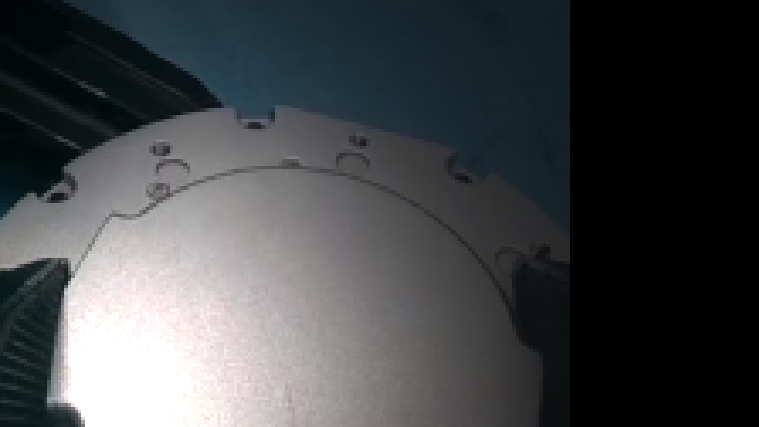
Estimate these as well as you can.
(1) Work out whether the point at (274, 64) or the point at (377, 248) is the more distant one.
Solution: The point at (274, 64), by depth.
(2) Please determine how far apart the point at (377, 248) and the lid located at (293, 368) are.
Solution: Somewhere around 2.1 cm.
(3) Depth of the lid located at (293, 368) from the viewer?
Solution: Looks like 9.4 cm.
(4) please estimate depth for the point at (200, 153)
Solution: It's 11.4 cm away.
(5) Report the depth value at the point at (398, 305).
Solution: Somewhere near 10.1 cm.
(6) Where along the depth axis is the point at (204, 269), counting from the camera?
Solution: 10.1 cm, roughly.
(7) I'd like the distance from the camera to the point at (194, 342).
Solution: Estimated at 9.5 cm.
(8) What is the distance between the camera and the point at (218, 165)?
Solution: The point at (218, 165) sits about 11.2 cm away.
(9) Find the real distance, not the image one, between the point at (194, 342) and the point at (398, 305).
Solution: Straight line: 2.6 cm.
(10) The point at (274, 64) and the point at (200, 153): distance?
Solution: ~7.6 cm
